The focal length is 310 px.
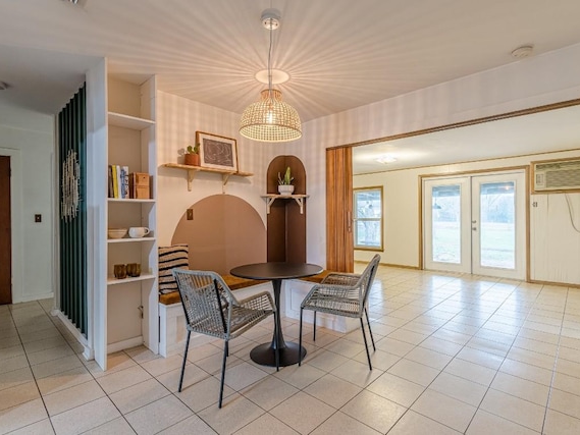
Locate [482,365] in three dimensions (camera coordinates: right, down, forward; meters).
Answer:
(1.54, 1.18, 2.49)

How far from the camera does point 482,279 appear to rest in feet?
18.8

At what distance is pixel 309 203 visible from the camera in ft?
12.9

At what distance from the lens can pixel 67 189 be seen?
10.6 feet

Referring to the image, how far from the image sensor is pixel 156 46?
88.5 inches

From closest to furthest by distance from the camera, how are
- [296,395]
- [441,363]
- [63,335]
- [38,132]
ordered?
[296,395] → [441,363] → [63,335] → [38,132]

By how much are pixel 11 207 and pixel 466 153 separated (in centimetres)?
704

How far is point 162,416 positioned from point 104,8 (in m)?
2.43

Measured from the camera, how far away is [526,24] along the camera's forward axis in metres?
1.98

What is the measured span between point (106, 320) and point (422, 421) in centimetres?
234

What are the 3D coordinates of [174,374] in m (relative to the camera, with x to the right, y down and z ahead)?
(-0.88, 1.20, 2.39)

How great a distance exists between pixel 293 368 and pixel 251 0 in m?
2.52

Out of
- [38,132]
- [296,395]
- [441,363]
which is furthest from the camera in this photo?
[38,132]

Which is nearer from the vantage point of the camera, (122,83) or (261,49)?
(261,49)

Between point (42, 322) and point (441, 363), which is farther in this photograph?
point (42, 322)

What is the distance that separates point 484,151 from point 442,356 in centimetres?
399

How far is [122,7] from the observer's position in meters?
1.82

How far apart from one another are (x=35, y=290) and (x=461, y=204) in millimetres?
7478

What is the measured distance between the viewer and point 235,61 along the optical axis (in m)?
2.45

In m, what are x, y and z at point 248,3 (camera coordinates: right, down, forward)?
(-0.24, -1.22, 1.78)

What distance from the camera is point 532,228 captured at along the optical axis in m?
5.42

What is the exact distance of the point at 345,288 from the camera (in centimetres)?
245

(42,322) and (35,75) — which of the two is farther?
(42,322)
